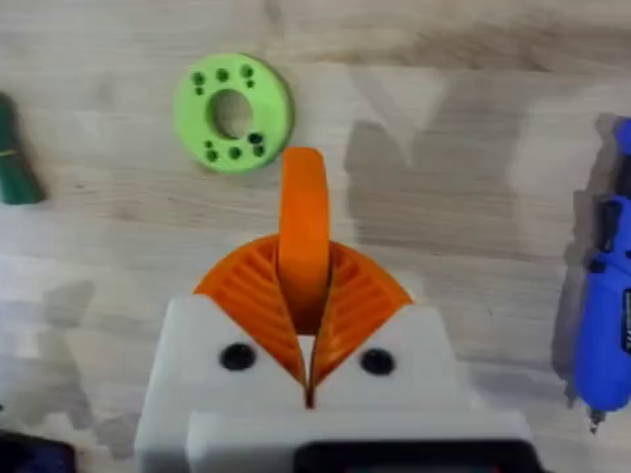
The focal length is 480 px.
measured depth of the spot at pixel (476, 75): 0.346 metres
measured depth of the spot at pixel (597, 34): 0.328 metres
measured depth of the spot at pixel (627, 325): 0.331 metres
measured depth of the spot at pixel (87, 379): 0.466 metres
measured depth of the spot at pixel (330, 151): 0.374 metres
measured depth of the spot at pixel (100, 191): 0.412 metres
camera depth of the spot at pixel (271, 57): 0.362 metres
